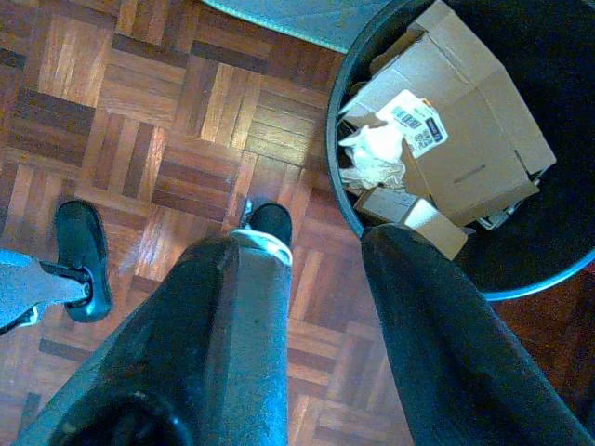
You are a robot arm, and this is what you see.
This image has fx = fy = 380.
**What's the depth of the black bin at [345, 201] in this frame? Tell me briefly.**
About 12.3 inches.

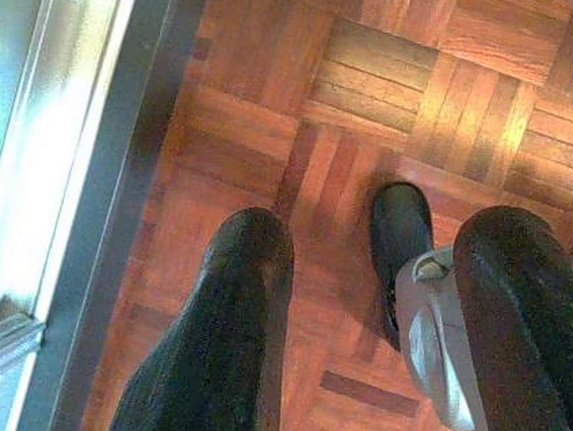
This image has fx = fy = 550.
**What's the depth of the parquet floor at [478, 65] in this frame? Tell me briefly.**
About 23.0 inches.

